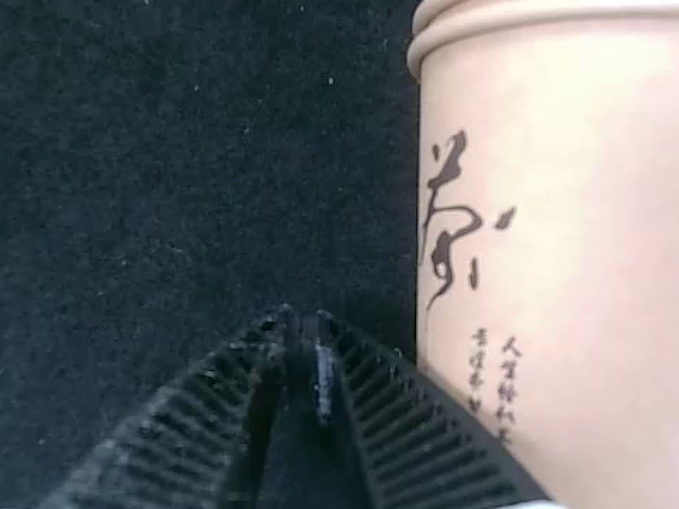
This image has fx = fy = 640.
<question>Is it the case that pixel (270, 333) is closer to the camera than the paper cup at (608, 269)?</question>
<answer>no</answer>
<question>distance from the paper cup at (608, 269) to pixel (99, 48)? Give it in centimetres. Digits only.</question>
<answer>11.0</answer>
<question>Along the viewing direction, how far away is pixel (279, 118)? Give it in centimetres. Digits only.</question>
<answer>13.7</answer>
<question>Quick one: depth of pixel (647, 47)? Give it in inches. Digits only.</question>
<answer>3.1</answer>
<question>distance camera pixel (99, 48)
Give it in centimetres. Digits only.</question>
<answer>13.5</answer>
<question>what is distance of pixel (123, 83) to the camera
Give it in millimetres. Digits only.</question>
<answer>135</answer>
